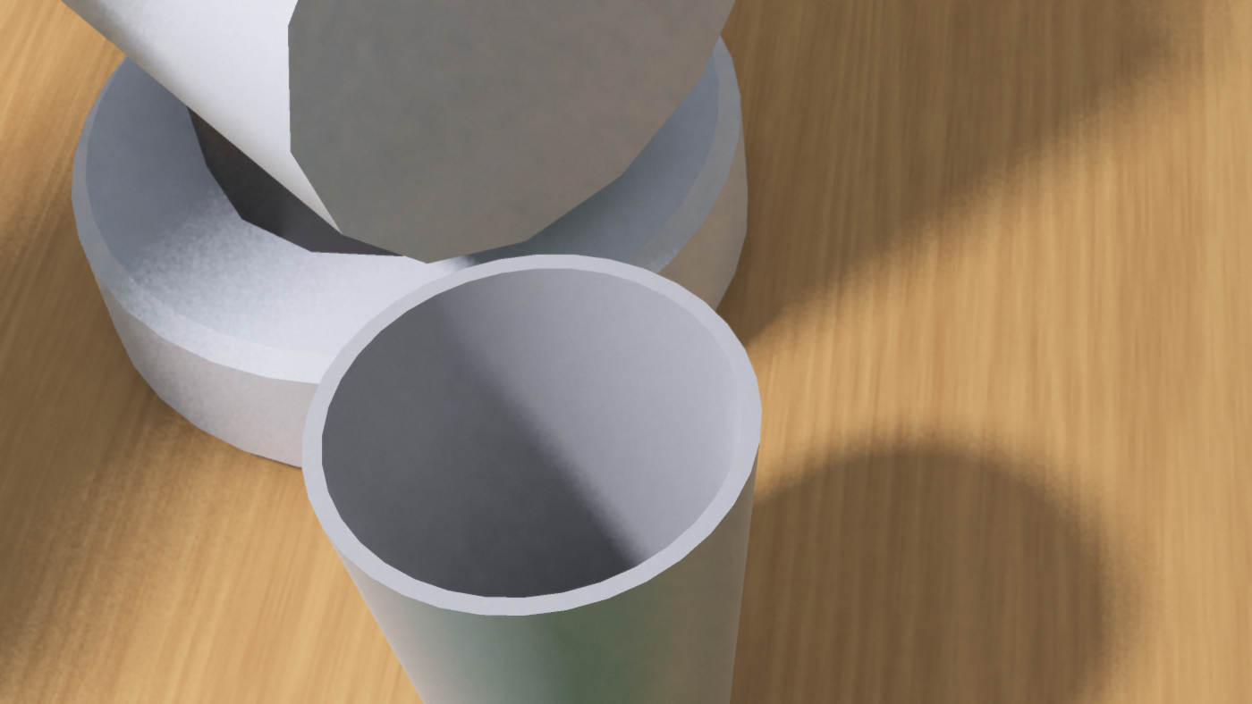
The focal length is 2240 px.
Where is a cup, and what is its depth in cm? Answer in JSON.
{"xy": [544, 483], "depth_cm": 38.6}
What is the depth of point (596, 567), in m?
0.400
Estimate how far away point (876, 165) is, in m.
0.481
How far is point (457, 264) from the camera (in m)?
0.425
